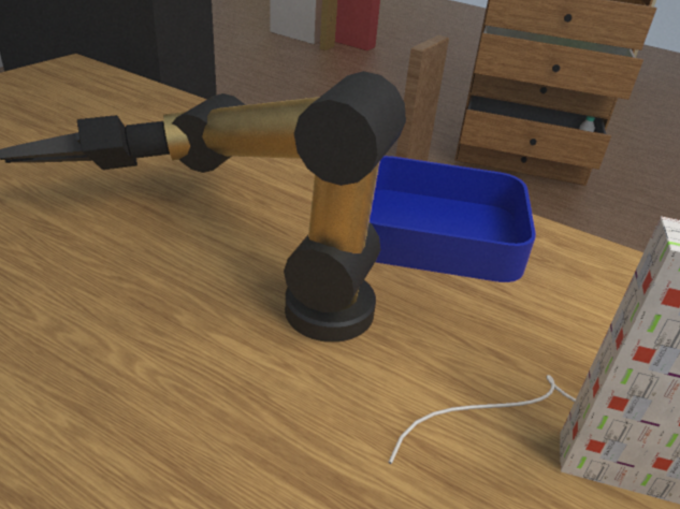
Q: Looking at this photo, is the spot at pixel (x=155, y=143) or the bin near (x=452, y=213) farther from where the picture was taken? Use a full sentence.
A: In terms of distance to the camera, between the spot at pixel (x=155, y=143) and the bin near (x=452, y=213) the larger belongs to the bin near (x=452, y=213).
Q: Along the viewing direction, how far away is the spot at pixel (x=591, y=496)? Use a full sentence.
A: The spot at pixel (x=591, y=496) lies at roughly 62.2 centimeters from the camera.
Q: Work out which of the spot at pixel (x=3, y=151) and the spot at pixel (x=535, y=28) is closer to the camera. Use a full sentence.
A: Comparing the spot at pixel (x=3, y=151) and the spot at pixel (x=535, y=28), the smaller distance from the camera belongs to the spot at pixel (x=3, y=151).
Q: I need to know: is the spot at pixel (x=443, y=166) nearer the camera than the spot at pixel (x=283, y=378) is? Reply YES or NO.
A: NO
